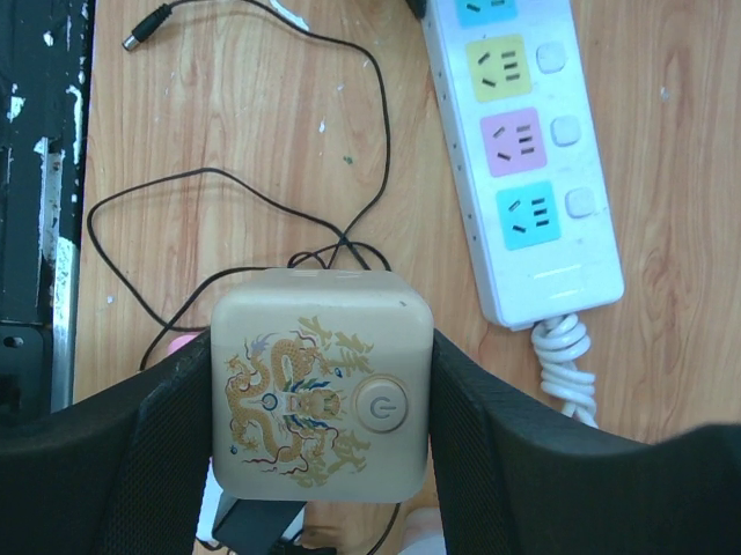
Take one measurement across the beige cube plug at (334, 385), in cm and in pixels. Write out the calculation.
Physical size: about 5.4 cm
Endpoints: (212, 384), (430, 387)
Size in the image = sqrt((430 - 212)^2 + (387 - 384)^2) = 218 px
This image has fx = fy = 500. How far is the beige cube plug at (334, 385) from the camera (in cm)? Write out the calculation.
Depth = focal length * physical size / size in the image = 500 * 5.4 / 218 = 12.4 cm
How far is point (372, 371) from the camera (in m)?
0.122
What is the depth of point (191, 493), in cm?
11.6
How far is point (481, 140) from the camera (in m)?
0.278
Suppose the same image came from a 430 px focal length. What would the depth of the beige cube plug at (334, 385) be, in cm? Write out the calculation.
Depth = focal length * physical size / size in the image = 430 * 5.4 / 218 = 10.7 cm
